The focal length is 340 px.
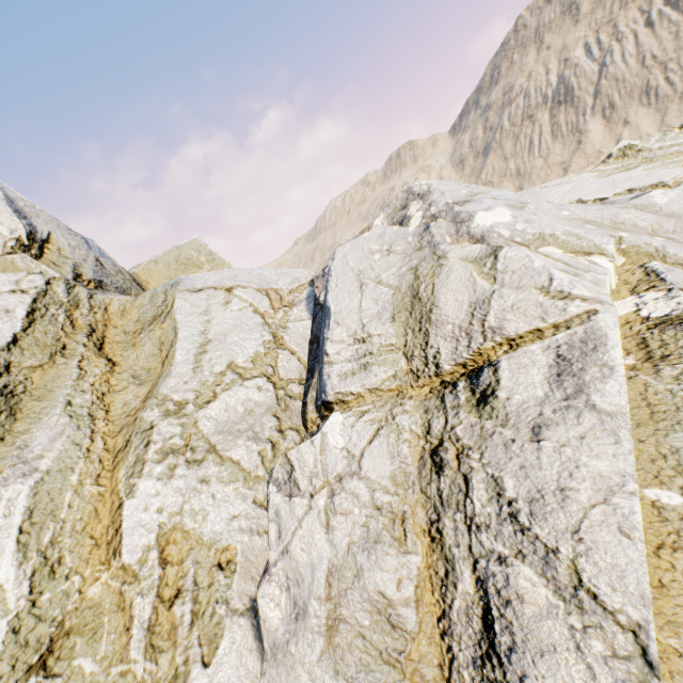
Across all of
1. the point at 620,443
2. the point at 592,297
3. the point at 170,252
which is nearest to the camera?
the point at 620,443

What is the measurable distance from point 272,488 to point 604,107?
212ft

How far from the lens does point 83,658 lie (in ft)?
12.9

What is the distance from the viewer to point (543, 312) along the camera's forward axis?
3.81 meters

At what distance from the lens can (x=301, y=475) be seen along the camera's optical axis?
476 cm

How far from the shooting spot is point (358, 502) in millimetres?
4289

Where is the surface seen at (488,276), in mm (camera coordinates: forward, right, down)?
(4496, 1932, -850)

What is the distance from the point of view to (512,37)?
7419 centimetres

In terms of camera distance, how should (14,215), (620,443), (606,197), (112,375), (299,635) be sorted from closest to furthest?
1. (620,443)
2. (299,635)
3. (112,375)
4. (14,215)
5. (606,197)

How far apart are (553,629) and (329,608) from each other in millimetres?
2287

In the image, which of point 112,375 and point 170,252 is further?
point 170,252

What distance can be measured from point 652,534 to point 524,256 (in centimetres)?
308

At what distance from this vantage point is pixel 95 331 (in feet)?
23.1

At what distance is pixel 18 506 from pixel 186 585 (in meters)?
2.28

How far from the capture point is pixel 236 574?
457cm

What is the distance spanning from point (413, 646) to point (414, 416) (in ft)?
7.75

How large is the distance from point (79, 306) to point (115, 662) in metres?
6.04

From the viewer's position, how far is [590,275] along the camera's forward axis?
404 cm

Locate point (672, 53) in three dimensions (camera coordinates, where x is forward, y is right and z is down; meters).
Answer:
(40.94, 39.72, -34.48)

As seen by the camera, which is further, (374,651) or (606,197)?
(606,197)

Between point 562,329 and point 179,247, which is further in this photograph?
point 179,247

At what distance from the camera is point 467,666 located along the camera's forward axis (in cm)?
311

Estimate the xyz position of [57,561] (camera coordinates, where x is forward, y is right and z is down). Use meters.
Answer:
(4.23, -3.53, 2.73)
